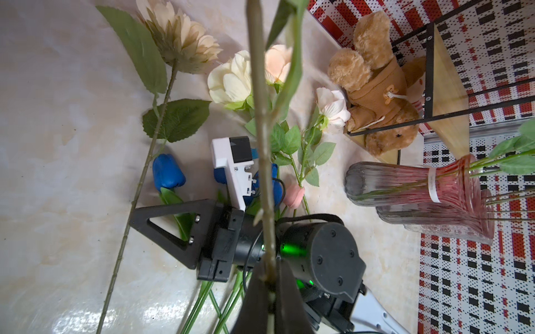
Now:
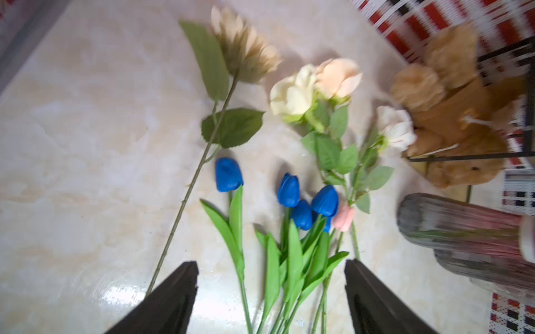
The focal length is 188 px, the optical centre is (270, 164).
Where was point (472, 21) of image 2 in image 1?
[387, 9]
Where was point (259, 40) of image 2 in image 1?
[194, 29]
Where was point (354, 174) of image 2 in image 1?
[301, 153]
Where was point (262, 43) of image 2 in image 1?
[198, 32]
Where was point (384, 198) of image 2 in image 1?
[333, 170]
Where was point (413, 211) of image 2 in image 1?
[357, 178]
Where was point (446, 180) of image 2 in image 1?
[379, 148]
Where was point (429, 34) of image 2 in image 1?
[357, 20]
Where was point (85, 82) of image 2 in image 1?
out of view
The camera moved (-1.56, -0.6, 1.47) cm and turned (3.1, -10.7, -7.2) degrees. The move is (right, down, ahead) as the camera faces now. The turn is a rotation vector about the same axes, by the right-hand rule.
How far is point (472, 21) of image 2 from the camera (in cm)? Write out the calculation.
Same point in image 1: (387, 9)
Lens distortion: small, but non-square pixels can throw off triangulation
Estimated depth ≈ 37.1 cm
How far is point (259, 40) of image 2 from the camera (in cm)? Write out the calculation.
Same point in image 1: (194, 29)
Lens distortion: small, but non-square pixels can throw off triangulation
Estimated depth ≈ 20.5 cm
